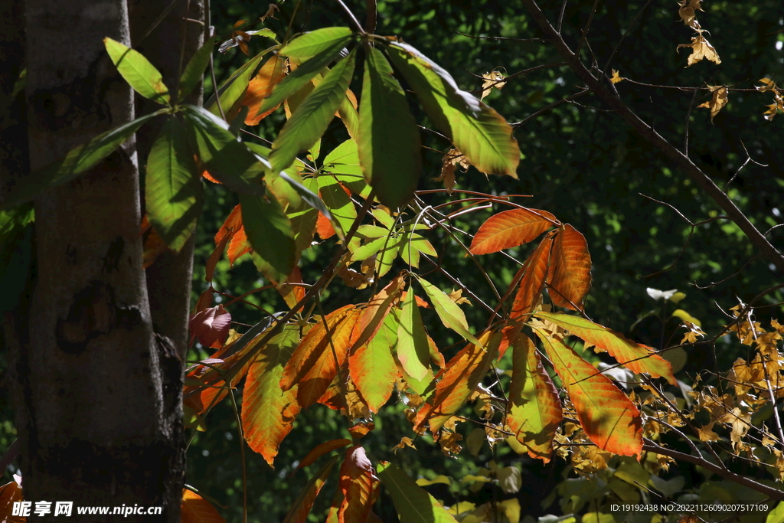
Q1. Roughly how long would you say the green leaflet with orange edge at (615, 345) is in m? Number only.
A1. 0.120

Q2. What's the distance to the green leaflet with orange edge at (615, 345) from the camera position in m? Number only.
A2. 0.769

